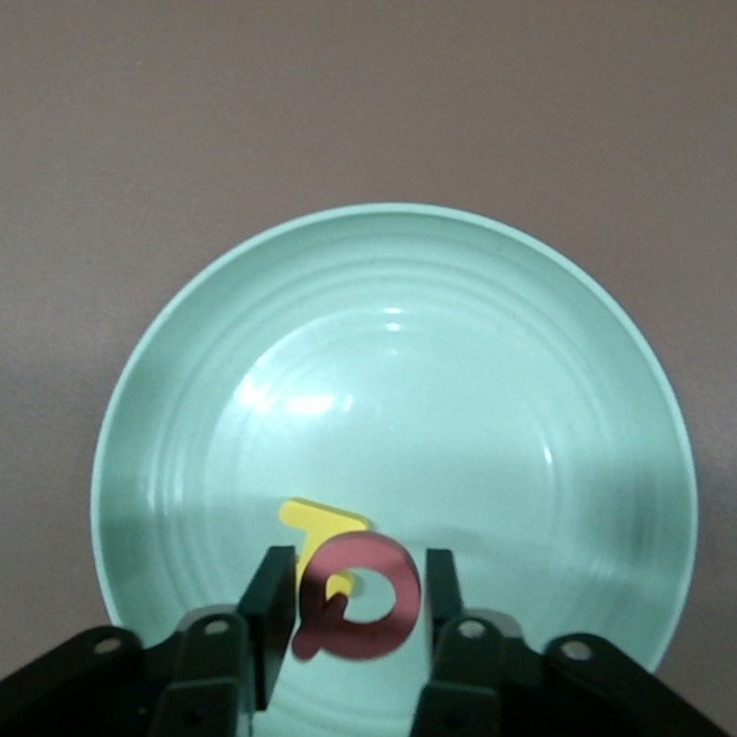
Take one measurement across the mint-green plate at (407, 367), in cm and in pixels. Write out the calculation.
Real size ≈ 19.2 cm
Edge pixels: (107, 415), (688, 443)
Apparent size = sqrt((688 - 107)^2 + (443 - 415)^2) = 582 px
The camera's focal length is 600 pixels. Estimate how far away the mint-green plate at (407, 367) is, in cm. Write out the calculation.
Depth = focal length * real size / apparent size = 600 * 19.2 / 582 = 19.8 cm
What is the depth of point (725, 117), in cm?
22.8
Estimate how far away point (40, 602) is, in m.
0.223
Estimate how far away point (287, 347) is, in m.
0.218
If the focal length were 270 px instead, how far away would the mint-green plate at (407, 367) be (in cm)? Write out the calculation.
Depth = focal length * real size / apparent size = 270 * 19.2 / 582 = 8.9 cm
